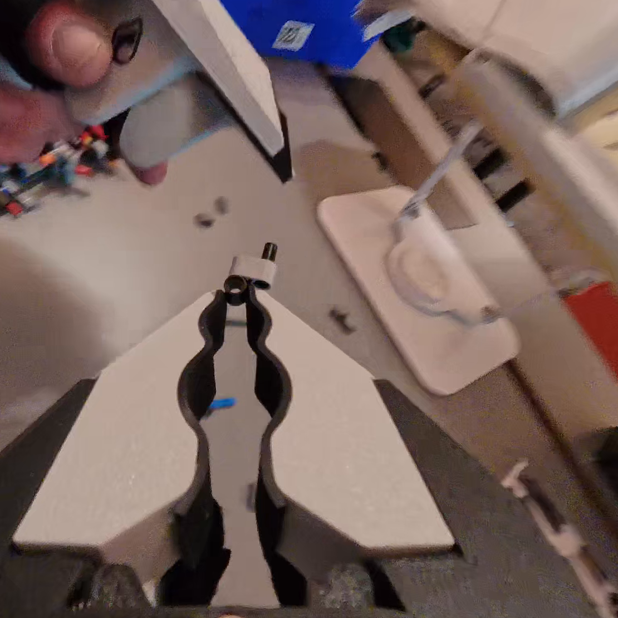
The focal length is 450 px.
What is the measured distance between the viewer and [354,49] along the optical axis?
0.62 m

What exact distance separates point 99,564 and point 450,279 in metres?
0.49

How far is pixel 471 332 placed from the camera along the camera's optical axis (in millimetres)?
491

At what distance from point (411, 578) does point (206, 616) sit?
0.03 metres

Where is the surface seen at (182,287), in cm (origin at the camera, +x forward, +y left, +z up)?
(33.5, 10.2, 1.5)

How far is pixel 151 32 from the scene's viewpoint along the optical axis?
0.475 ft

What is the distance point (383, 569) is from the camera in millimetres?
61

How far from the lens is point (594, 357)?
598mm

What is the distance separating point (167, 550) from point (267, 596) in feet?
0.77

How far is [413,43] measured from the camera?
2.98 m

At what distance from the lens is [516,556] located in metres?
0.07

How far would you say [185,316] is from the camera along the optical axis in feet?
0.37

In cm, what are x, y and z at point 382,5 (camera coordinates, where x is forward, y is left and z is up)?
(41.2, -5.4, 25.3)

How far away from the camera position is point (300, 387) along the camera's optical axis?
0.09 metres

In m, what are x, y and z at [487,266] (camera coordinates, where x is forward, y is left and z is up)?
(0.580, -0.200, 0.045)
